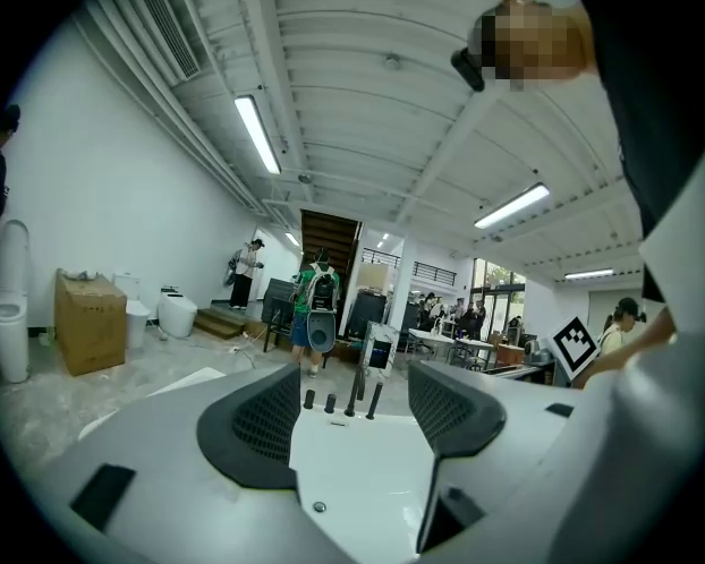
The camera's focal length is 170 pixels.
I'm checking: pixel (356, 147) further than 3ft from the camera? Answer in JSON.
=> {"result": true}
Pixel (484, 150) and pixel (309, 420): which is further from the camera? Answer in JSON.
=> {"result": "pixel (484, 150)"}
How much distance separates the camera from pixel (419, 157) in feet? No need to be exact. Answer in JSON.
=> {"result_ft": 6}
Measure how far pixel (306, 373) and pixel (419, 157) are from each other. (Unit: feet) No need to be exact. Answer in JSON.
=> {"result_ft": 10}
